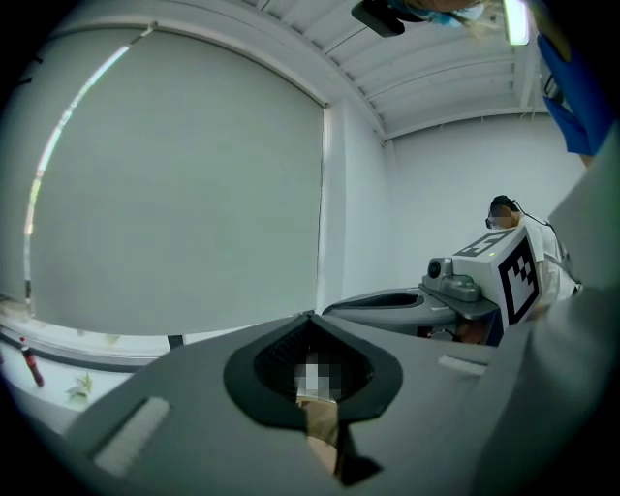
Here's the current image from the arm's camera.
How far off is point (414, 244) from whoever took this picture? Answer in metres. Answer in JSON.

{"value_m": 1.485}

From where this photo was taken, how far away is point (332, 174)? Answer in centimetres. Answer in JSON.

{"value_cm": 112.1}

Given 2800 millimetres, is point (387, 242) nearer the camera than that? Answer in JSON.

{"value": true}

